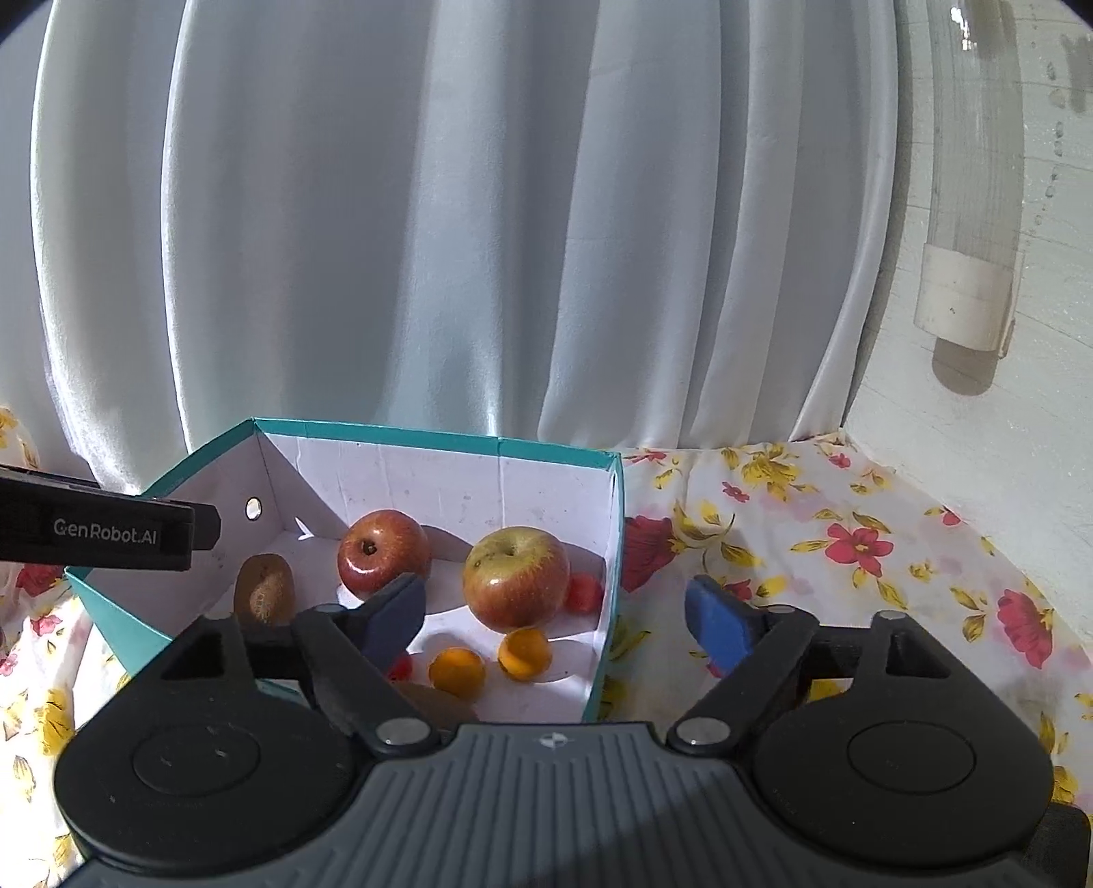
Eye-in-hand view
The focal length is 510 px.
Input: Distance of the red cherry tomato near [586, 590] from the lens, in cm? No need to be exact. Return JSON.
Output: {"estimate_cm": 33}
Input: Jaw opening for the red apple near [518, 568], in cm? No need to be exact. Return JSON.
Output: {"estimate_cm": 7}
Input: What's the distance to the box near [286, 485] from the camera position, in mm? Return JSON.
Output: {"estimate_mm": 376}
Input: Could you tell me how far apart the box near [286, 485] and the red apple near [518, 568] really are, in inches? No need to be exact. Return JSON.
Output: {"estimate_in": 9}
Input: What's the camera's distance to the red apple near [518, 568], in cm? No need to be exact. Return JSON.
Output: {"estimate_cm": 29}
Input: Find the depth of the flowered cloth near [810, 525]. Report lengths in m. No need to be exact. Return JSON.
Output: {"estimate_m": 0.43}
